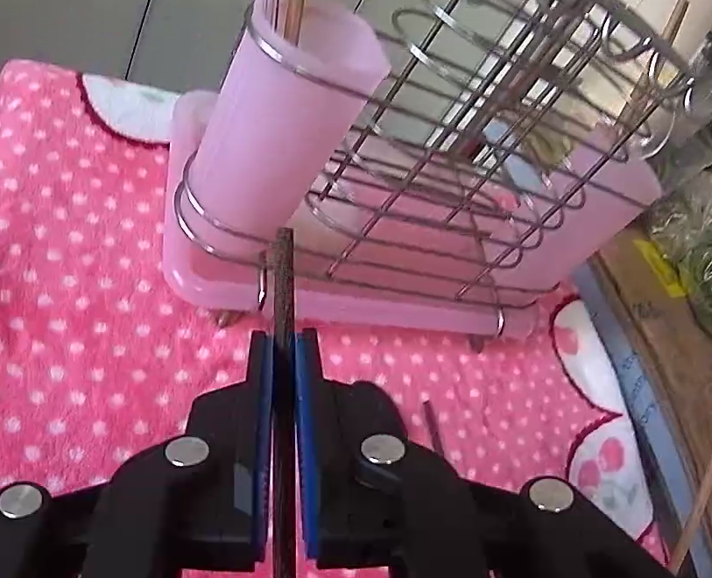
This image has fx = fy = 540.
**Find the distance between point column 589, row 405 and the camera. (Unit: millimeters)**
~421 millimeters

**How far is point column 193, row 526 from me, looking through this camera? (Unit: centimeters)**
~7.1 centimeters

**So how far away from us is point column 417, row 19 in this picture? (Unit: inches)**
~40.9 inches

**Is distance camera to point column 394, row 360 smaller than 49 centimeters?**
Yes

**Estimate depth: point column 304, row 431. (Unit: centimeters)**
~9.1 centimeters

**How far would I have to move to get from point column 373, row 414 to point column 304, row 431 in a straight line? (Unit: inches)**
~0.5 inches

